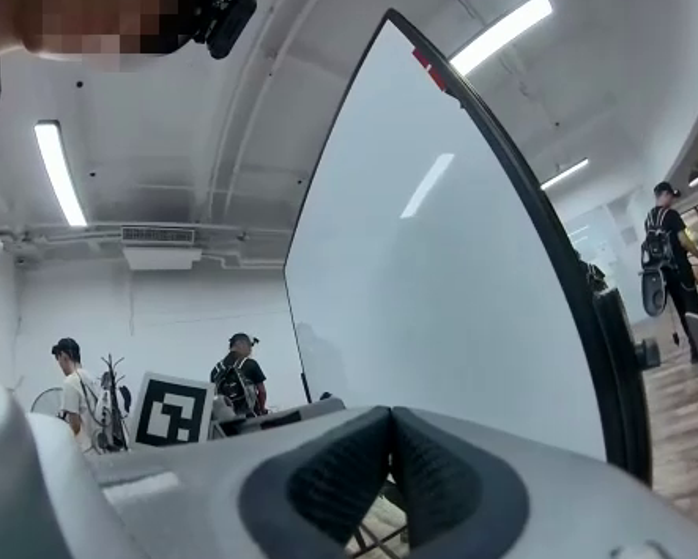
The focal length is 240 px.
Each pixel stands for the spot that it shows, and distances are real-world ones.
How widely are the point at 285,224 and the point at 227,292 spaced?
55.94 inches

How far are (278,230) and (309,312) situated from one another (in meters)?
2.829

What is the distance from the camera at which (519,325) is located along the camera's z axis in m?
0.190

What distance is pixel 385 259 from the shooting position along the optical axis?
0.400 metres

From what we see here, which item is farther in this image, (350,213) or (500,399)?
(350,213)

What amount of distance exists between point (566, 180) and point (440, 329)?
16.814ft

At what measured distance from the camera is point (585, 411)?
0.411ft

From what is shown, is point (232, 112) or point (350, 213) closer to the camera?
point (350, 213)

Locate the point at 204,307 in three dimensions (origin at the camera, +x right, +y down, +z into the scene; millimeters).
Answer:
(-2136, 391, 3297)

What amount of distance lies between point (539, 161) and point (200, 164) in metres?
5.176

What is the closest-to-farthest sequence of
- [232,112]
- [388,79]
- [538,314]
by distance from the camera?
[538,314] < [388,79] < [232,112]

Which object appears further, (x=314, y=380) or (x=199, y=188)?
(x=199, y=188)

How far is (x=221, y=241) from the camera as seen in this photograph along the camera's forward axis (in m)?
3.314

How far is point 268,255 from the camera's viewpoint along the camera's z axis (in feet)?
12.155

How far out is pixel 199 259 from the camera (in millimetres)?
3136

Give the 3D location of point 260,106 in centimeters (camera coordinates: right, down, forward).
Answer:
(-91.0, -167.7, 203.3)

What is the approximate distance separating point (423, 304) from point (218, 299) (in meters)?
3.760

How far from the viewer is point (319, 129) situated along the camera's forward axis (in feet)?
8.723

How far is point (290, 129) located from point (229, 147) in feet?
2.355

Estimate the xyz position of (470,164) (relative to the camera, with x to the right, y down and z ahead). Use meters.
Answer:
(0.129, -0.130, 0.226)

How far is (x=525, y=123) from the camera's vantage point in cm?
261.5

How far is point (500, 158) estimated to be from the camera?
19.1 cm

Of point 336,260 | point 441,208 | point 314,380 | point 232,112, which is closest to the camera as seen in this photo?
point 441,208
